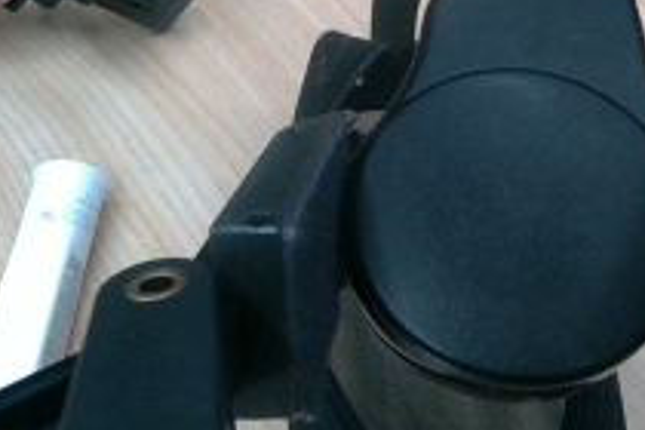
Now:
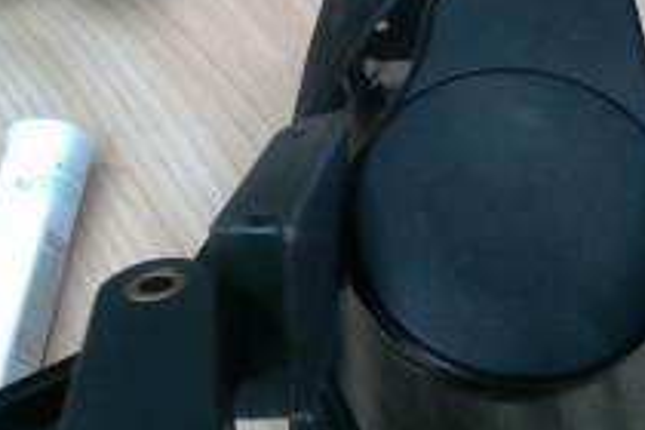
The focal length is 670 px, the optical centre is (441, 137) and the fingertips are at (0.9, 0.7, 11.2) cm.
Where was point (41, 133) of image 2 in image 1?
[63, 172]
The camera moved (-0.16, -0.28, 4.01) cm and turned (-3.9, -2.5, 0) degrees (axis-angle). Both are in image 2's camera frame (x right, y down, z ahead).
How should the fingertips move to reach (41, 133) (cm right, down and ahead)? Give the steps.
In image 1: (63, 172)
Lens distortion: small
Corrected for the turn = (63, 172) rotated by (3.9, 2.5, 0) degrees = (101, 126)
Parallax in x = 101 - 41 = 60 px
Pixels from centre = 101 - 441 = -340 px
Depth = (focal length * move right - pixels from centre * move ahead) / parallax = (670 * (-0.16) - (-340) * 4.01) / 60 = (-107.2 - (-1363.4)) / 60 = 1256.2 / 60 = 20.9 cm
Right of the camera = (x - centre x) * depth / focal length = (41 - 441) * 20.9 / 670 = -12.5 cm
Down from the camera = (y - centre y) * depth / focal length = (133 - 137) * 20.9 / 670 = -0.1 cm
Offset = (right, down, depth) - fingertips = (-12.5, -0.1, 20.9) - (0.9, 0.7, 11.2) = (-13.4, -0.8, 9.7) cm
If I closed now, would that point be between the fingertips? no
